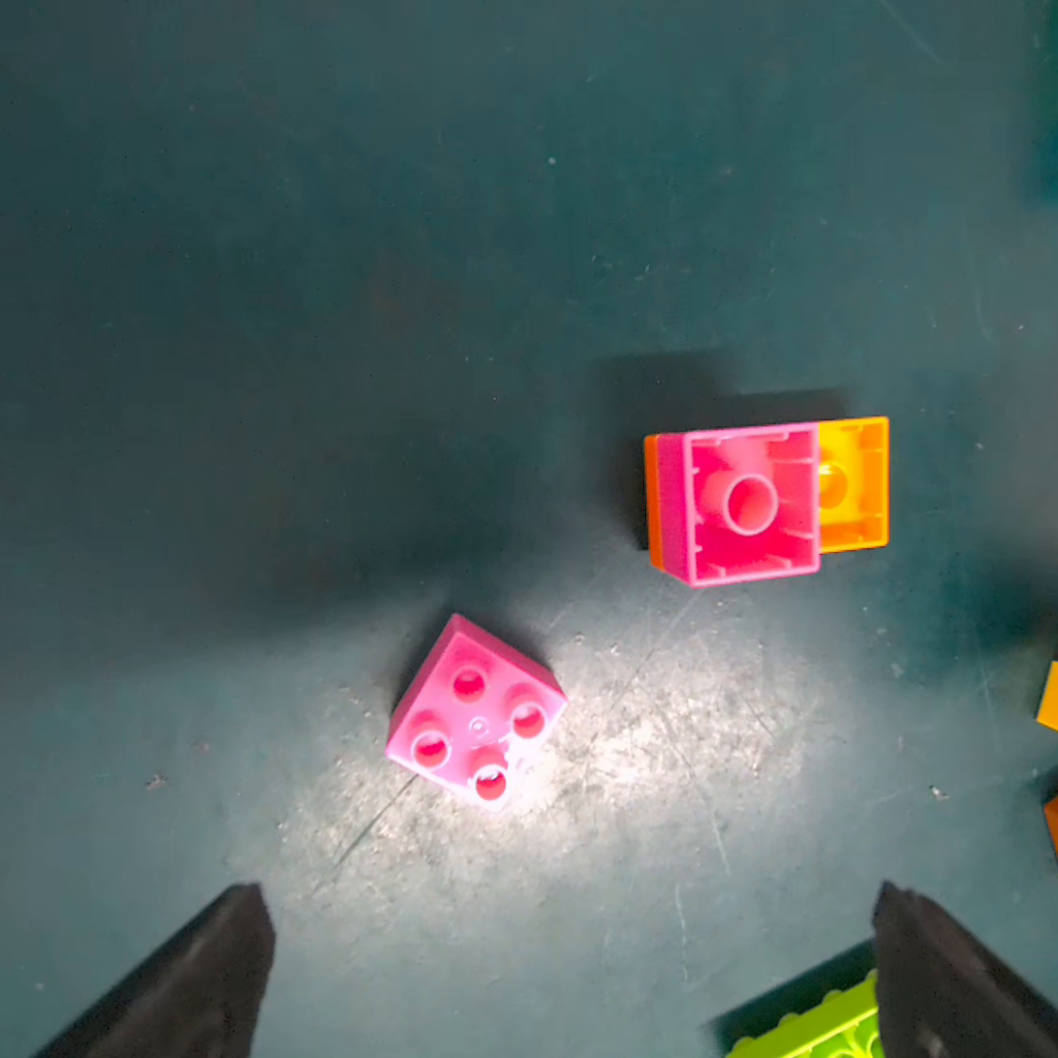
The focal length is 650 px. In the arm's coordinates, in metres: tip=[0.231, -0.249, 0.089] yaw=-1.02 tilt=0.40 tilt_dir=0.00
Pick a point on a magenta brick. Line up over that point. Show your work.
Magenta brick: pixel (481, 708)
Spot straight below the gripper: (524, 765)
Error right in the picture ≈ -0.010 m
Error up in the picture ≈ 0.013 m
Picture right, in the arm's axes = (cos(yaw), sin(yaw)) = (cos(-1.02), sin(-1.02)) = (0.523, -0.852)
Picture up, in the arm's axes = (-sin(yaw), cos(yaw)) = (0.852, 0.523)
Move = error right × picture right + error up × picture up = -0.010 × (0.523, -0.852) + 0.013 × (0.852, 0.523) = (0.006, 0.015) m
Target = tip + move = (0.231, -0.249) + (0.006, 0.015) = (0.237, -0.234) m
Distance to move = √(0.006² + 0.015²) = 0.016 m
Lined up before moving (within 0.02 m)? 0.016 < 0.02, so yes
